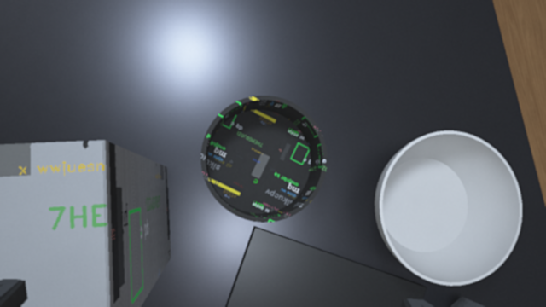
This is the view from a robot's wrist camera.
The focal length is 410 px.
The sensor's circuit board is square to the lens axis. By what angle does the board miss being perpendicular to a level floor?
81°.
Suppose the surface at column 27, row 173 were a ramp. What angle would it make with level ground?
0°.
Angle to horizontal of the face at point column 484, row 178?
66°.
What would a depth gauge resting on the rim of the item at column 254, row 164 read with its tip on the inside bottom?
34 millimetres.
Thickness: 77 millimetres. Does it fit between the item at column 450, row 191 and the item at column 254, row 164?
No.
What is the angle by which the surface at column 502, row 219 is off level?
74°.
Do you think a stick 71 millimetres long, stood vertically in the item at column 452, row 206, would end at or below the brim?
No.
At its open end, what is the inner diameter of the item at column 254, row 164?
81 millimetres.
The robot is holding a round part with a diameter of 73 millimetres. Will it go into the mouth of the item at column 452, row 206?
Yes.
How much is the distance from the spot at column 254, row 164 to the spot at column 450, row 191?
164 millimetres.
